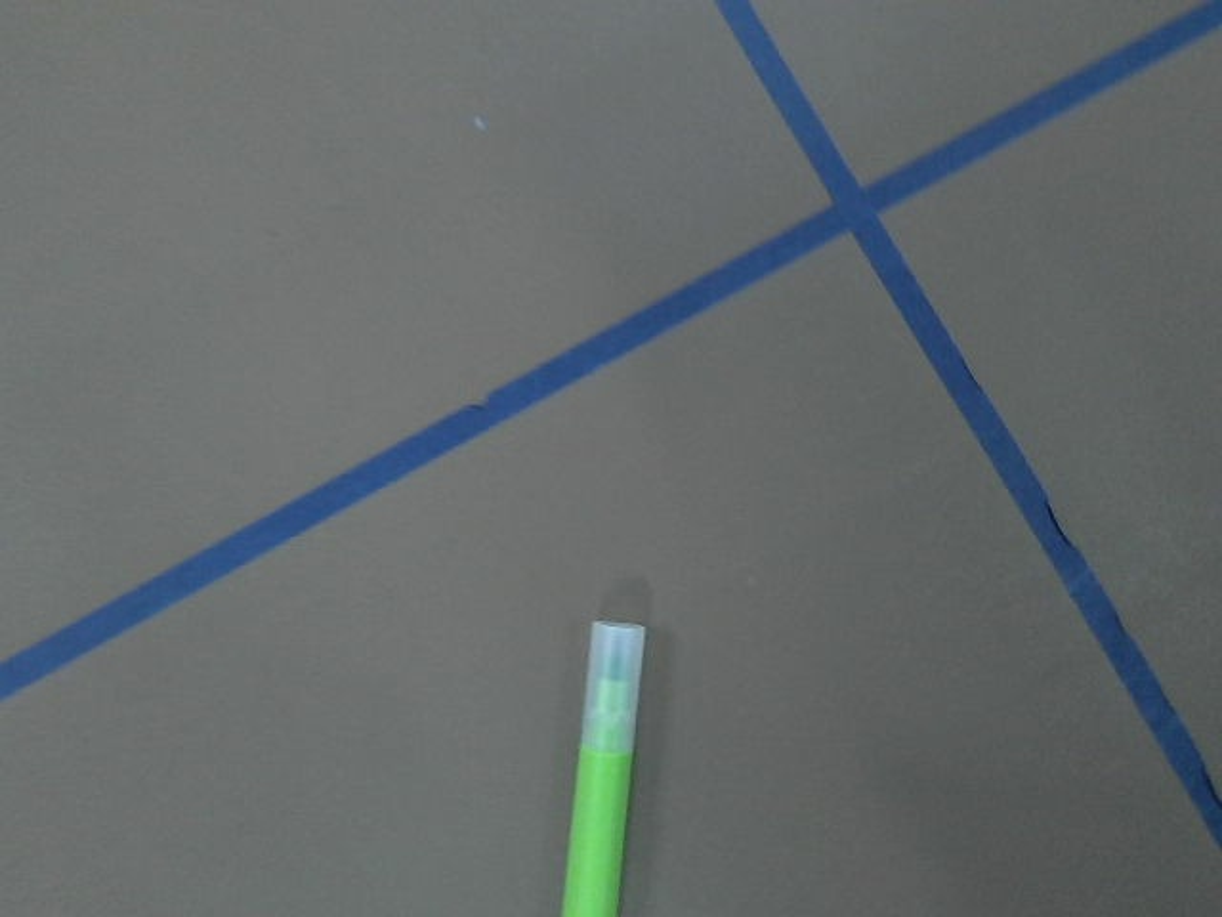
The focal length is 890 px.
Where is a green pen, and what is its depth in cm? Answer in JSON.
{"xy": [617, 644], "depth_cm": 25.8}
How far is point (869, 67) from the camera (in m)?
0.289
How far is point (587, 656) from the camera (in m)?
0.270
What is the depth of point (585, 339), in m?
0.278
